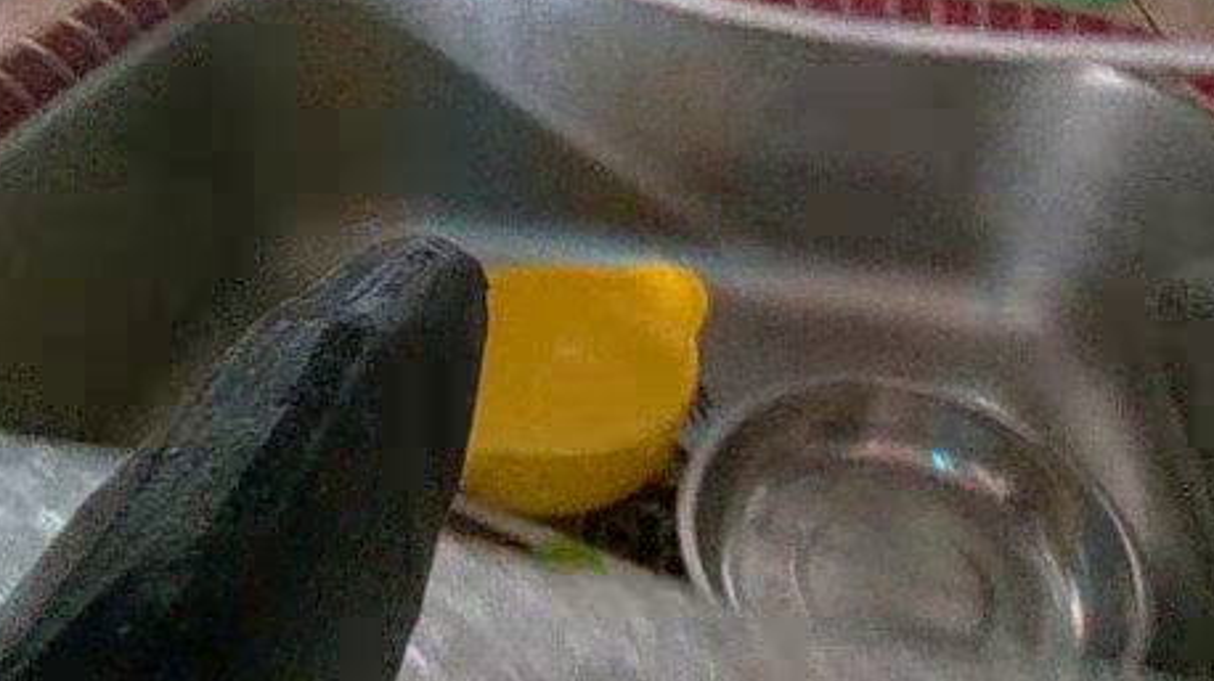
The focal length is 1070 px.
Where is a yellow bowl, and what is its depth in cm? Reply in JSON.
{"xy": [568, 385], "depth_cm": 36.2}
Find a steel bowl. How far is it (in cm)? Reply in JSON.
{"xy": [913, 515], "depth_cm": 39.5}
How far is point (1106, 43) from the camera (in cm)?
41.1
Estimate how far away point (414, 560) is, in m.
0.083
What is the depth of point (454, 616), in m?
0.133
